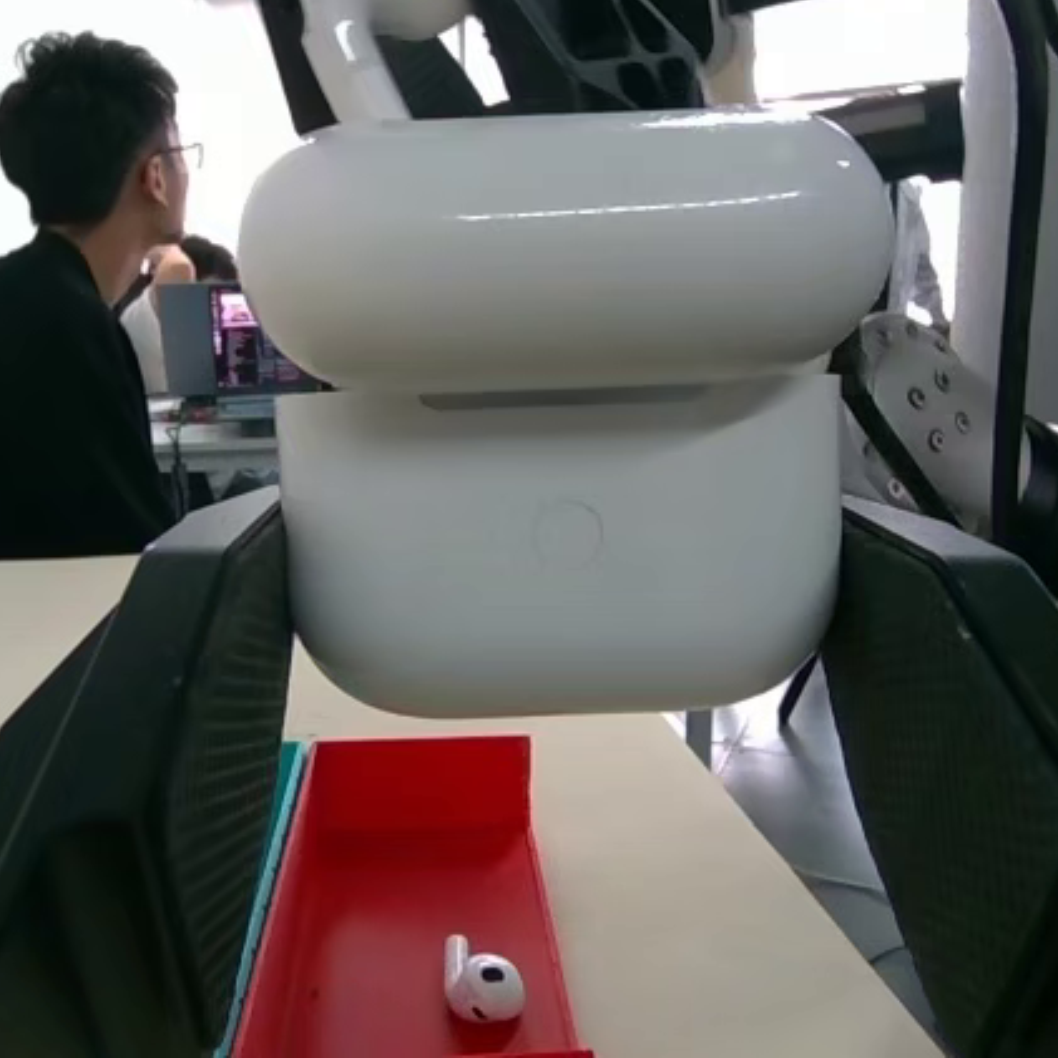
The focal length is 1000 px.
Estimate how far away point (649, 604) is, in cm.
8.4
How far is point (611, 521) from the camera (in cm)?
8.4
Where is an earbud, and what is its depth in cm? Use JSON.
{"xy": [486, 993], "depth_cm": 28.5}
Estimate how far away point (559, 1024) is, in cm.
28.7
